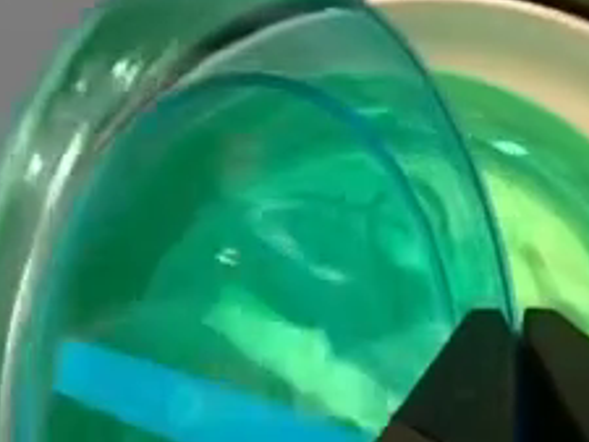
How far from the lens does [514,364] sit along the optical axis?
0.086 meters

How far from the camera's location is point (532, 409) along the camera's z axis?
8.8 centimetres

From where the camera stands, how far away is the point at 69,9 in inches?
10.45

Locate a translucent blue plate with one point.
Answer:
(223, 283)

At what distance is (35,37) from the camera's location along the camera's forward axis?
266 mm

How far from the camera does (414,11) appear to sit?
20.6 cm

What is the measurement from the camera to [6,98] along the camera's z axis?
26.5 cm

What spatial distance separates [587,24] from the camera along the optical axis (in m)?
0.194

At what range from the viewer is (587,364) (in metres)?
0.084
